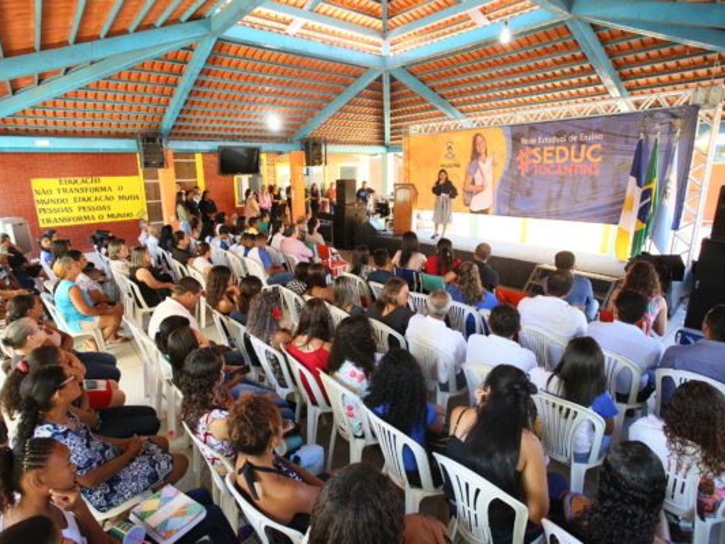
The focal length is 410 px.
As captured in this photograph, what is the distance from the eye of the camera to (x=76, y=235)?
965cm

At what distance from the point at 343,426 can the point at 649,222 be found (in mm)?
5868

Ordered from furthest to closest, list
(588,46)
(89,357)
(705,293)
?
(588,46) > (705,293) > (89,357)

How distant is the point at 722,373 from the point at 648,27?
5168 millimetres

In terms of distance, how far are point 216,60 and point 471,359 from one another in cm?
823

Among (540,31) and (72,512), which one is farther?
(540,31)

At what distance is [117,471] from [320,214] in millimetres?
11292

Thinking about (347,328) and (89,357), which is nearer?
(347,328)

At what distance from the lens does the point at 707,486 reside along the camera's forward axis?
1743 millimetres

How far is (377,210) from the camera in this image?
14.3 metres

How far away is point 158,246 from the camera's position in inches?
259

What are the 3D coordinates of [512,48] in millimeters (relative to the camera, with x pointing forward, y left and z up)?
(8365, -2987, 4481)

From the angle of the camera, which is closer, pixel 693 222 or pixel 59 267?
pixel 59 267

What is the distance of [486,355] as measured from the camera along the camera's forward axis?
2.60 meters

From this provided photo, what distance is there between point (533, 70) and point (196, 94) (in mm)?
7357

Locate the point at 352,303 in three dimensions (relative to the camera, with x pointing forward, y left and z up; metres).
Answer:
(3.78, 0.09, -0.29)

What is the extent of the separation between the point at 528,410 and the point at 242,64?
9175 mm

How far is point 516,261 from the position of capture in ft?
22.8

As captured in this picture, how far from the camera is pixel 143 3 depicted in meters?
4.63

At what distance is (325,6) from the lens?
26.8 feet

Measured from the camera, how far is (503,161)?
7.87 m

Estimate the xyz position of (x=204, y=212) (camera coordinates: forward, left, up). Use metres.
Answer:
(9.80, 3.82, 1.43)

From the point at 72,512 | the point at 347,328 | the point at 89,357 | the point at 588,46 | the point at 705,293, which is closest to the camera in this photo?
the point at 72,512
